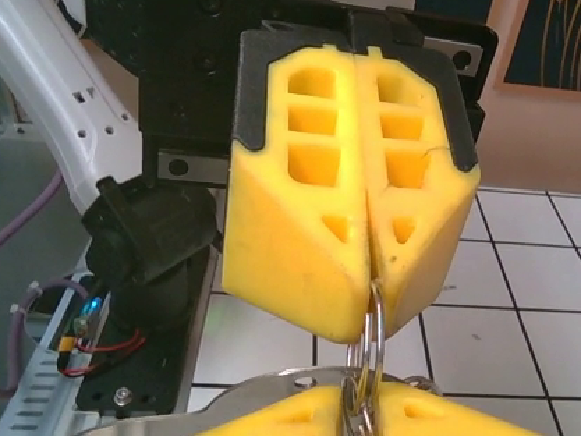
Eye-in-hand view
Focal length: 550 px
What distance separates the spot at [537, 336] from the camera, in inches? Answer: 19.8
between the spot at [563, 88] and the spot at [323, 397] which is further from camera Answer: spot at [563, 88]
How far into the scene is the spot at [155, 406], counting from the camera, in inches? Answer: 16.8
